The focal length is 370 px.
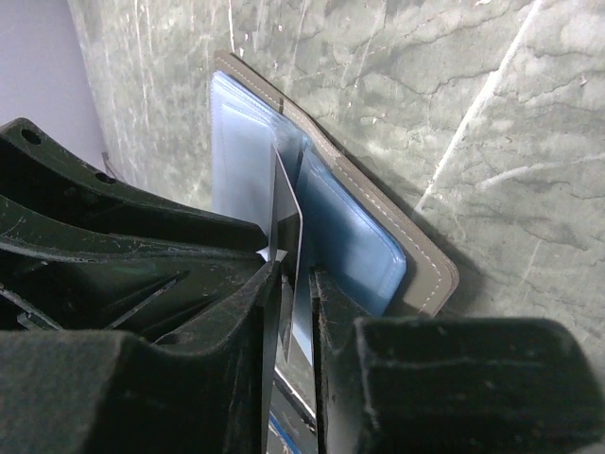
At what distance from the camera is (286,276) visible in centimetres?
15.8

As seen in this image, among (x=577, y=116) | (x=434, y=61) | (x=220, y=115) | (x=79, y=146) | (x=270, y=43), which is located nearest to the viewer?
(x=577, y=116)

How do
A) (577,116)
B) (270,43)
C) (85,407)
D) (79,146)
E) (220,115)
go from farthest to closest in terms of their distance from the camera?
1. (79,146)
2. (220,115)
3. (270,43)
4. (577,116)
5. (85,407)

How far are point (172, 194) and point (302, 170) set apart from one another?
242mm

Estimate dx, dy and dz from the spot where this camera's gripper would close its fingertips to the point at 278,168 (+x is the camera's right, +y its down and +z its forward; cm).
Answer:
(-0.9, -3.9, 0.0)

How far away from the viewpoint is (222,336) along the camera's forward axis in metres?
0.076

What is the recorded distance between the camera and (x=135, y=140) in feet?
1.369

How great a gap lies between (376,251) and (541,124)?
2.28 inches

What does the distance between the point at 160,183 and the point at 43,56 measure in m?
0.350

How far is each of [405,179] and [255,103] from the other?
0.077 metres

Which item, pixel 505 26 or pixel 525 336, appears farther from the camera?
pixel 505 26

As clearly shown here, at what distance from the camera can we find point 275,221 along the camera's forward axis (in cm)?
16.8

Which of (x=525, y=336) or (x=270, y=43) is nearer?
(x=525, y=336)

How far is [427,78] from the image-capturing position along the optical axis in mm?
101

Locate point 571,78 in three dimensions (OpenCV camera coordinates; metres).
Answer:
(0.053, -0.030, 0.075)

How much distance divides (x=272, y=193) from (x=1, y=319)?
4.66 inches

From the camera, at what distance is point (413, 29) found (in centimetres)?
10.0

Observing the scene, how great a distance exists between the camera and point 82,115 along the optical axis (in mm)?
598

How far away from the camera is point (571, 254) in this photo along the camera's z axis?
0.084 m

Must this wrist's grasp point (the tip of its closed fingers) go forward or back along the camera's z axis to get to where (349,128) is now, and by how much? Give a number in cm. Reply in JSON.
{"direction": "back", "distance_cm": 1.8}

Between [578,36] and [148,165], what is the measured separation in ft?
1.305

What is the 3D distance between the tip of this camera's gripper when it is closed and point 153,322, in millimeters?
76

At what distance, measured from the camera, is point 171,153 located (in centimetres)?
31.6

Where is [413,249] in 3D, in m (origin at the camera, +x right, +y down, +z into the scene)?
(0.031, 0.007, 0.112)

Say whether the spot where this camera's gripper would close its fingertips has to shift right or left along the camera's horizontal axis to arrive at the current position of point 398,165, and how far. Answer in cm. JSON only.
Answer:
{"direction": "right", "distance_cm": 3.1}

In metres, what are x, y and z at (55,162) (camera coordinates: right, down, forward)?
(-0.111, -0.027, 0.160)

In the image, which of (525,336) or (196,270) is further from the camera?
(196,270)
